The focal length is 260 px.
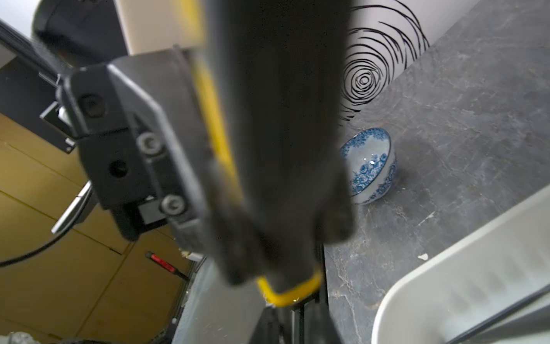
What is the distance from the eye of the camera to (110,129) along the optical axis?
97 millimetres

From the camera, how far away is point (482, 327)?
187mm

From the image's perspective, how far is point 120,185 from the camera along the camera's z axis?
107mm

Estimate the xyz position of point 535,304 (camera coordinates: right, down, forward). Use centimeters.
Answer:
(18.5, 8.7, 17.0)

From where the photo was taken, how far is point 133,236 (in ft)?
0.385

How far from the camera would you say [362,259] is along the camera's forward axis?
0.331 meters

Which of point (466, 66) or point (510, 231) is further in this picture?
point (466, 66)

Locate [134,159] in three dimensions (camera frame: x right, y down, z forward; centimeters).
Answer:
(-5.4, -0.5, 10.5)

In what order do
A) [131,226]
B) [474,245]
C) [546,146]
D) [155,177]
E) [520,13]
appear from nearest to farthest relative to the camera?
[155,177]
[131,226]
[474,245]
[546,146]
[520,13]

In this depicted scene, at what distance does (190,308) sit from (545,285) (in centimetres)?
73.8

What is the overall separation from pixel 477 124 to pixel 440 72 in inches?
5.96

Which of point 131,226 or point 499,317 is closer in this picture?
point 131,226

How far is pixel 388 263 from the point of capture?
0.967ft

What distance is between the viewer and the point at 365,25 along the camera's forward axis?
53.4 centimetres

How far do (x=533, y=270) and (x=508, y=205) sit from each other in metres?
0.069

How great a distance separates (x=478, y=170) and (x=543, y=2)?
251mm

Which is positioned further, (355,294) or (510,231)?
(355,294)

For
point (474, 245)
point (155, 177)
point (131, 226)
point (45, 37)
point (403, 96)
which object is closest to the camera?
point (155, 177)

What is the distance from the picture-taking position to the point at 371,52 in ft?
1.832

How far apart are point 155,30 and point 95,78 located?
2.9 centimetres

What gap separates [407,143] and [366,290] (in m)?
0.211

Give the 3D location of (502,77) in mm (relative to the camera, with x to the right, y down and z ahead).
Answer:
(286, -110, 302)

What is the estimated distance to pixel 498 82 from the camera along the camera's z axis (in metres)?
0.304
